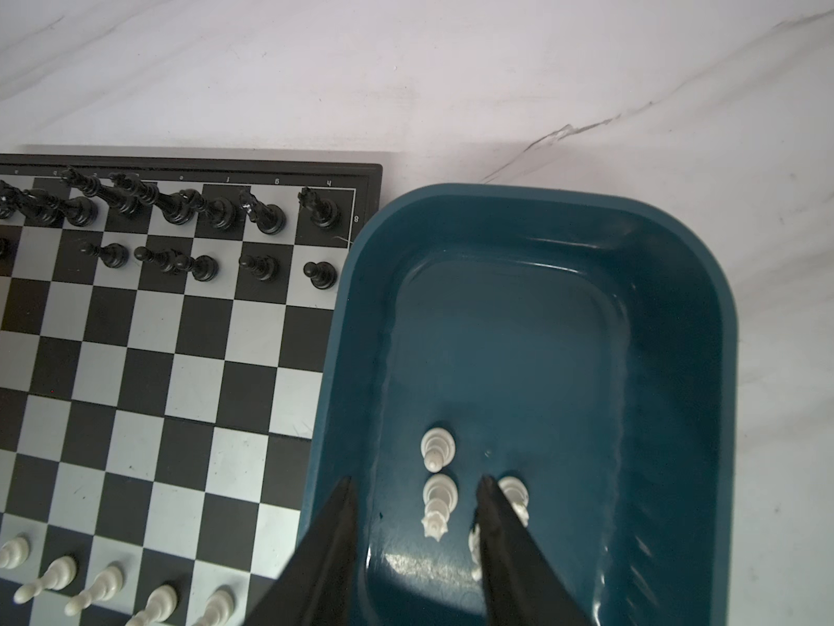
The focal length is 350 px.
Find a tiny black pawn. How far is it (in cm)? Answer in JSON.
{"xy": [320, 272], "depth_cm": 19.6}
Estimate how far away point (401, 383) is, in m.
0.214
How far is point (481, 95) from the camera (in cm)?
23.4
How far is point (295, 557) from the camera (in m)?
0.066
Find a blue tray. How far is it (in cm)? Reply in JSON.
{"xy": [536, 316], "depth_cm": 20.7}
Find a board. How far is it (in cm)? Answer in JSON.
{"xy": [125, 389], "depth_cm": 22.5}
